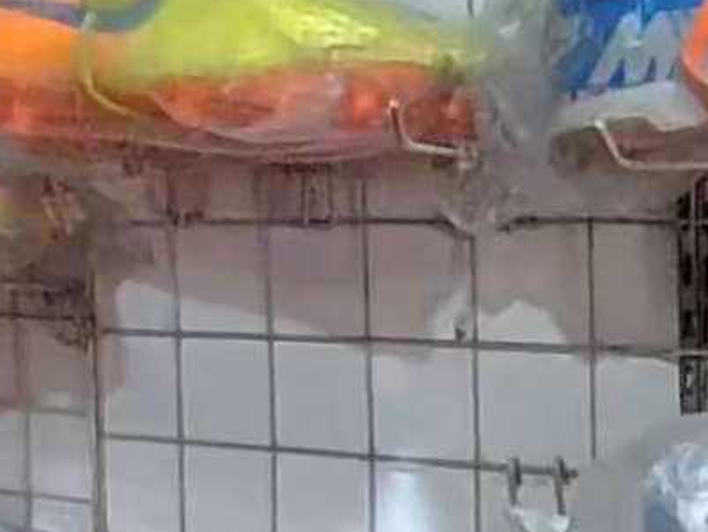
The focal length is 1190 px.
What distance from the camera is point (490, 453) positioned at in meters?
0.582

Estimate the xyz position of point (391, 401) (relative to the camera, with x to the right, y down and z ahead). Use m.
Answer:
(0.019, 0.069, 0.601)

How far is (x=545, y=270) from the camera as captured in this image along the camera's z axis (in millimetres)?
569

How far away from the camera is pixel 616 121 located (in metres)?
0.370

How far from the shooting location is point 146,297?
2.138ft

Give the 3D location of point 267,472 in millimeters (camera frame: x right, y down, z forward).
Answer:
(-47, 111, 633)

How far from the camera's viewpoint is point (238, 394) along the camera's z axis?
2.089 feet

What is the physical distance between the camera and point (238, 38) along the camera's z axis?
1.309 feet

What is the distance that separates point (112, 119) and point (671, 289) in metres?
0.262

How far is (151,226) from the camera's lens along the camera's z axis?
2.107 ft

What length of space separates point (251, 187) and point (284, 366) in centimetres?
9.6

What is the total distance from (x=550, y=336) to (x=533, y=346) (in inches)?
0.40

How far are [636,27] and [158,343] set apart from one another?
14.29 inches

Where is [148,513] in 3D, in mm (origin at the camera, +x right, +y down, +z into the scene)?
(-116, 140, 662)

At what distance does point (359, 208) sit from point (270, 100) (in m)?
0.220

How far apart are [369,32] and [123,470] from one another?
0.354m

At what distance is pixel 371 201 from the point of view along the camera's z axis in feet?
1.963

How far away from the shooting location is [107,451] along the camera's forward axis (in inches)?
26.43

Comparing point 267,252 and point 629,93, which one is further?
point 267,252
